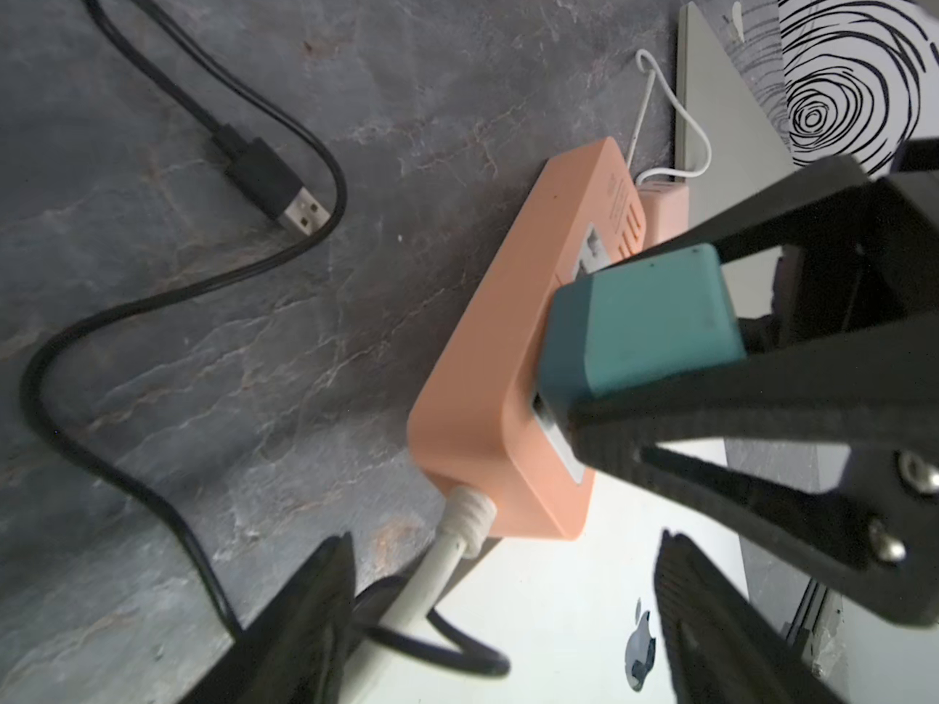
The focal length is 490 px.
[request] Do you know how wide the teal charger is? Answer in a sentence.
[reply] Side to side, the width of the teal charger is about 4.6 cm.
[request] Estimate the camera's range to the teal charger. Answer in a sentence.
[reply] The distance from the camera to the teal charger is 11.5 cm.
